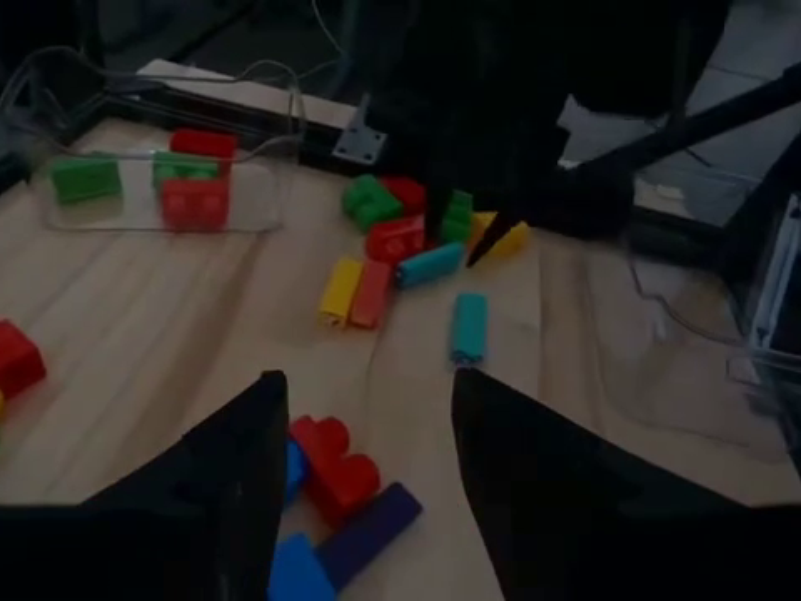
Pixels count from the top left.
Viewing the camera frame correctly, on which side of the gripper is the red two-stud block at column 196, row 199, left or right?
Answer: left
If a robot used the yellow bar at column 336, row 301's position as its estimate of where the red two-stud block at column 196, row 199 is, which way would that estimate be off in the image, right or left?
Answer: right
A graduated filter darkens the photo progressively toward its top edge. Which of the yellow bar or the red two-stud block at column 196, row 199 gets darkened more?
Answer: the red two-stud block
